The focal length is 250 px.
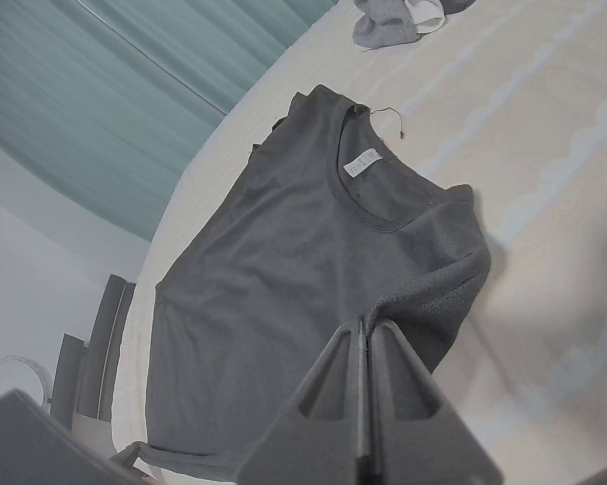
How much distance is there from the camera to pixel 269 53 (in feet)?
4.134

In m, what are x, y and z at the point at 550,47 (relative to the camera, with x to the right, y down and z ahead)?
(0.187, -0.146, 0.097)

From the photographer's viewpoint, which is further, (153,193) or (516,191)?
(153,193)

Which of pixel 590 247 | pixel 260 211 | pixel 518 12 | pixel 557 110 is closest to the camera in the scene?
pixel 590 247

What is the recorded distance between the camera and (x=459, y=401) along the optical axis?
0.332 ft

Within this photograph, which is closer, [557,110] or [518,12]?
[557,110]

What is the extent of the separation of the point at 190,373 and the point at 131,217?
8.065 feet

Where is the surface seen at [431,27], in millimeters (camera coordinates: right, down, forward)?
(152, -270, 218)

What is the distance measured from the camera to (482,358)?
0.101m

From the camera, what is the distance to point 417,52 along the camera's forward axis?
0.227m

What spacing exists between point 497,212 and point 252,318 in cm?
23.1

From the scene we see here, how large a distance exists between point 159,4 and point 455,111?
176.8 cm

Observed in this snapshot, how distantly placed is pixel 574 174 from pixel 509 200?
0.131 feet

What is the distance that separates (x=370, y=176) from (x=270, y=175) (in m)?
0.183

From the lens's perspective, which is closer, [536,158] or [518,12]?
[536,158]

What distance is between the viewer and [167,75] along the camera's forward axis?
1330mm

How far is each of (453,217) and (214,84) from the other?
173.1 centimetres

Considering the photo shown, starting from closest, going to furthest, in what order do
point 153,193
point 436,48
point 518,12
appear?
point 518,12 → point 436,48 → point 153,193

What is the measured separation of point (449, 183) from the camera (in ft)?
0.484

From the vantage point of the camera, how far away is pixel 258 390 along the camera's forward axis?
0.213 m

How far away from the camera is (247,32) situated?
1.167 m

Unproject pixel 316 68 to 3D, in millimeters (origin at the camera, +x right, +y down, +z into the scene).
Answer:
(15, -386, 485)

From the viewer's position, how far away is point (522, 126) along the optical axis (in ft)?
0.367
